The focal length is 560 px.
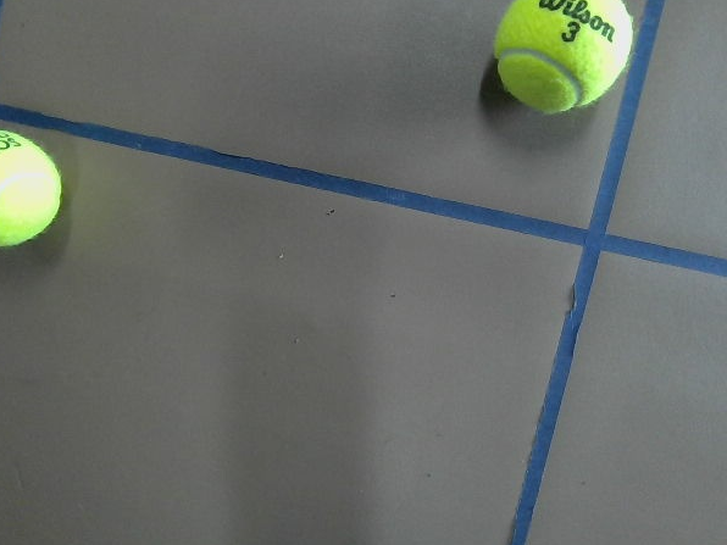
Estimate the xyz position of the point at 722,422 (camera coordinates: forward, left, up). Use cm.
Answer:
(33.9, -21.5, -9.0)

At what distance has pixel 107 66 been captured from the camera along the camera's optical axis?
0.355 metres

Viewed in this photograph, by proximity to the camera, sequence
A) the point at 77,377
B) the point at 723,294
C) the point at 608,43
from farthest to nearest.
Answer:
the point at 77,377
the point at 723,294
the point at 608,43

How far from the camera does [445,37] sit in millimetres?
339

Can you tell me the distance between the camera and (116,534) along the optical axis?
0.372 metres

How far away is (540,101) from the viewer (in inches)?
11.91

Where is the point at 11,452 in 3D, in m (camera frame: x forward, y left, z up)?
(0.374, 0.236, -0.121)

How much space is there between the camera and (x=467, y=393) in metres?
0.349

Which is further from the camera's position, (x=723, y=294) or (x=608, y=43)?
(x=723, y=294)

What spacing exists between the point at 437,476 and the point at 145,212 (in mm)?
248

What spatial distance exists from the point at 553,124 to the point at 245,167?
188mm

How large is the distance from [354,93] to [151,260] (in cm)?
16.6

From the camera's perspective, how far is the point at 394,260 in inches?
13.71

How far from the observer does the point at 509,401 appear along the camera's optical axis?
0.348 meters

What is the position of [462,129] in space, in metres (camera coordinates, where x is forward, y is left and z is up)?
(0.341, -0.060, 0.086)

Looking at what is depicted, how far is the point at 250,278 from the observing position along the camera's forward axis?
1.167 feet

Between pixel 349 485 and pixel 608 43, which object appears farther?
pixel 349 485

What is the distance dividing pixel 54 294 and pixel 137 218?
0.076m

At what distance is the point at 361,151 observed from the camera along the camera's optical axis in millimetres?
346

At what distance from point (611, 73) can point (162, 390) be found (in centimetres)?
32.0

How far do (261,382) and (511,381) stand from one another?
6.15 inches

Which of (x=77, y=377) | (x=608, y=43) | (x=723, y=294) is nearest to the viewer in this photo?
(x=608, y=43)

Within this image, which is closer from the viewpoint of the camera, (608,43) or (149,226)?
(608,43)
